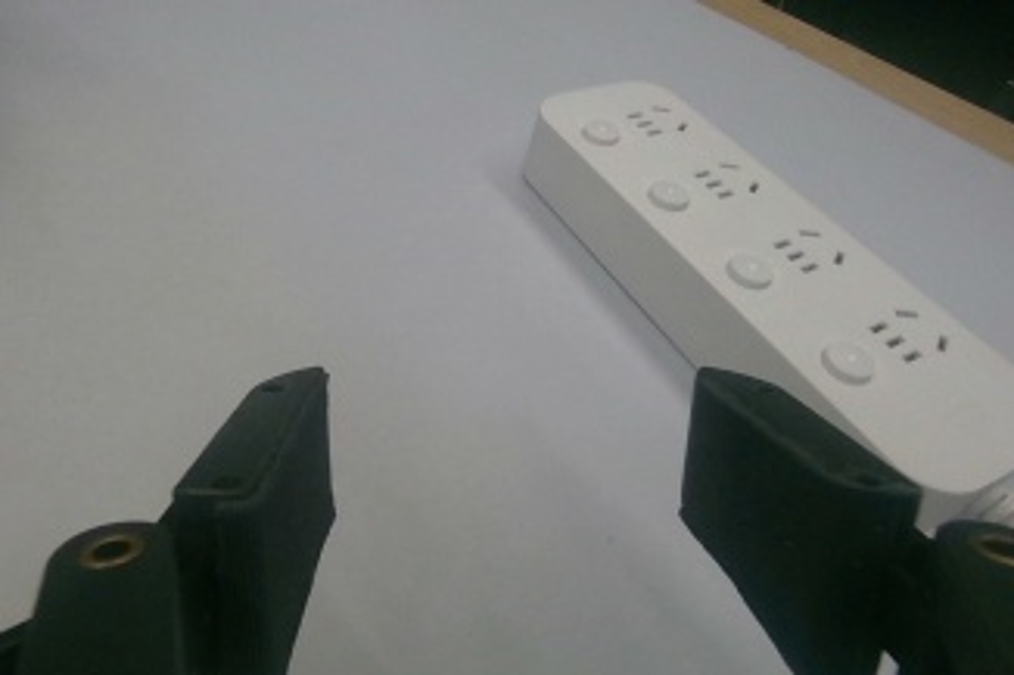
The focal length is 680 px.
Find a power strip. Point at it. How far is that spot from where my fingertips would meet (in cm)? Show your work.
Where the fingertips would meet: at (487, 412), depth: about 11.2 cm
Power strip: at (776, 303), depth: about 21.1 cm
Forward = object depth - fingertip depth = 21.1 - 11.2 = 9.9 cm
Right of the fingertips: about 9.8 cm
Down from the fingertips: about -2.8 cm
Straight-line distance = sqrt(forward^2 + right^2 + down^2) = sqrt(9.9^2 + 9.8^2 + (-2.8)^2) = 14.2 cm
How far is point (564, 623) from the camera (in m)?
0.173
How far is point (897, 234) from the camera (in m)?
0.292
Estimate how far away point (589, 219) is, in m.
0.257
